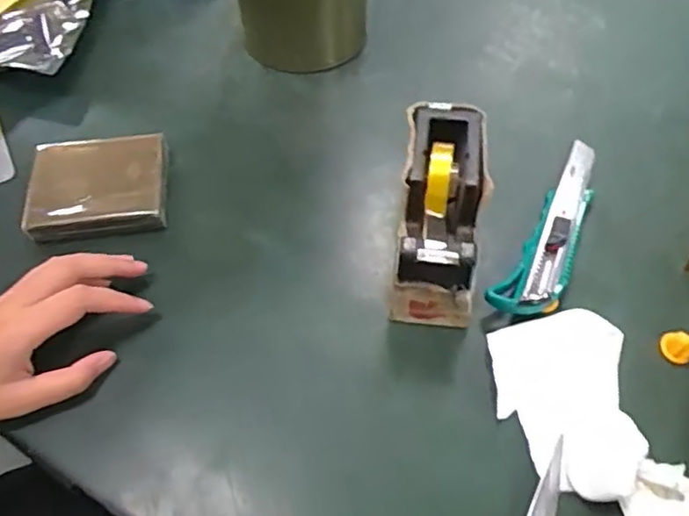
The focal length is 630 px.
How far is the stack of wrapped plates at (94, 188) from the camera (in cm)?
49.8
